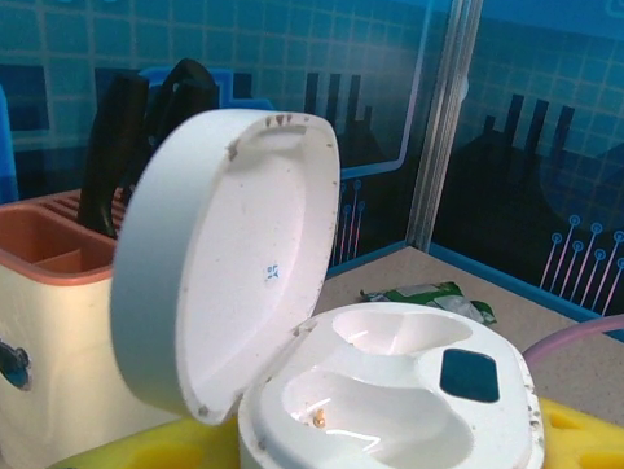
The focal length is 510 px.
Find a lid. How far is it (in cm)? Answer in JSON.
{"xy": [223, 253], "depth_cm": 7.6}
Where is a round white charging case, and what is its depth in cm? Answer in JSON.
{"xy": [392, 430], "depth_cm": 6.2}
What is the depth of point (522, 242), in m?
0.886
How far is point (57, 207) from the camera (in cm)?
37.3
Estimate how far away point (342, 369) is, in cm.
7.2
